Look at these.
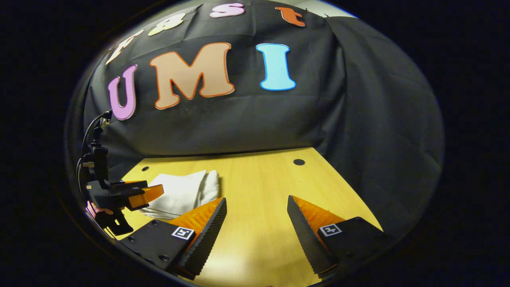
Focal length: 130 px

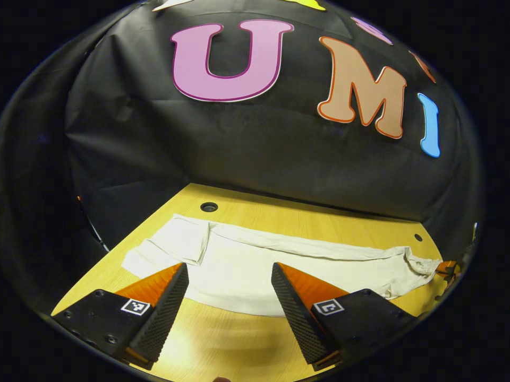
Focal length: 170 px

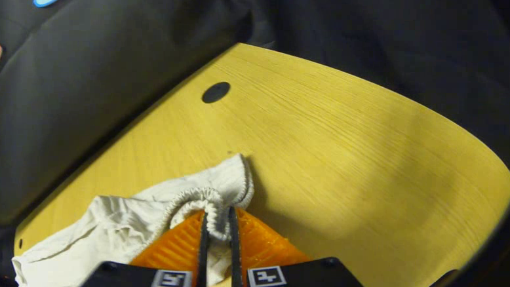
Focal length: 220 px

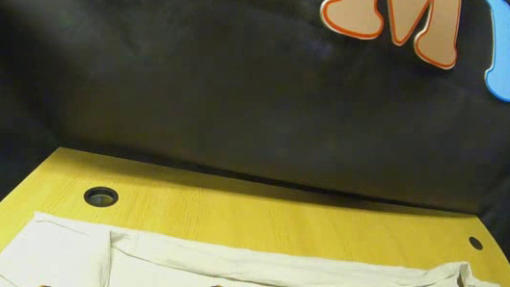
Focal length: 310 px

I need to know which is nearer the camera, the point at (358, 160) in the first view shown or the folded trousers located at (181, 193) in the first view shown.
folded trousers located at (181, 193) in the first view shown
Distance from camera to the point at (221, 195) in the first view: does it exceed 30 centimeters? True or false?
true
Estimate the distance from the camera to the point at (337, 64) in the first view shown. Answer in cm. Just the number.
47.7
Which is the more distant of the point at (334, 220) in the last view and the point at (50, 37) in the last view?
point at (334, 220) in the last view
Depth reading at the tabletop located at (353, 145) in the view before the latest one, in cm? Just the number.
19.9
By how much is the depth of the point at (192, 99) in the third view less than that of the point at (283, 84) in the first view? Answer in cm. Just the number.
14.5
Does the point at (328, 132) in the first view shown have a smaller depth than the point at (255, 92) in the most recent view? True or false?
false
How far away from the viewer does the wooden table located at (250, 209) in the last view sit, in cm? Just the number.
42.9
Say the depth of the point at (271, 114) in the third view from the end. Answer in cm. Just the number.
29.0
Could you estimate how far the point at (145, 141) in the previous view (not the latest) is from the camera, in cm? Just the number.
32.5
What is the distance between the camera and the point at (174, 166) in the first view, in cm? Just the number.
57.9
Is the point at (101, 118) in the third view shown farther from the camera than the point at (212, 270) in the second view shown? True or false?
true
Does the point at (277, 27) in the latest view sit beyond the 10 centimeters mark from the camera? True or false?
true
